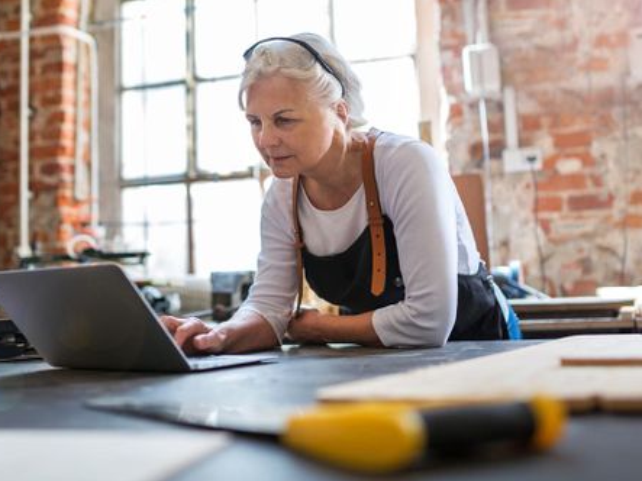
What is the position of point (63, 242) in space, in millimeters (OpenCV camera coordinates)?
(-1227, 10, 3812)

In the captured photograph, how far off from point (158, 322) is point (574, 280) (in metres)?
2.53

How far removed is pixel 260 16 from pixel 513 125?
4.50 feet

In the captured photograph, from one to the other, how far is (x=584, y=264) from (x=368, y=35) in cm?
142

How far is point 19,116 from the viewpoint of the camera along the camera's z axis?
3.87 m

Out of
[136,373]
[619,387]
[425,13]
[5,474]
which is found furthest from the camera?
[425,13]

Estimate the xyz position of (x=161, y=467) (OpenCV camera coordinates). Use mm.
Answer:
(-87, 124, 442)

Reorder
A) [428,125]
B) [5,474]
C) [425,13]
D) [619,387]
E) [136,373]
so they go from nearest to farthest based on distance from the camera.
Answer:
[5,474] < [619,387] < [136,373] < [428,125] < [425,13]

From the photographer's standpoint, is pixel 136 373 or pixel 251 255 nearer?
pixel 136 373

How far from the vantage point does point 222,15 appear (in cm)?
399

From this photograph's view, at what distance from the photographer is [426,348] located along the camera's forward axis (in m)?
1.42

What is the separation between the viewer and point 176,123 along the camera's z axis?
4.04m

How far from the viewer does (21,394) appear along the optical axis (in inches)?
33.5

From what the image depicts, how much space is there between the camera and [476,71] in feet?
10.8

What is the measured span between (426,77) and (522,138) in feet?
1.96

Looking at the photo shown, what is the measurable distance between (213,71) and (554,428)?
3.71 m

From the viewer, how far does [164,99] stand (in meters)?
4.06

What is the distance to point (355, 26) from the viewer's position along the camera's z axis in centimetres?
378

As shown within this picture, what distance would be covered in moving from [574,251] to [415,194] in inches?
74.1

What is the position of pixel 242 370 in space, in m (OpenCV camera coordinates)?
(-0.10, 0.17, 1.06)

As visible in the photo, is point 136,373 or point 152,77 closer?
point 136,373

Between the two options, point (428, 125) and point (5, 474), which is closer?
point (5, 474)

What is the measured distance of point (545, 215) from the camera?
3.28 m
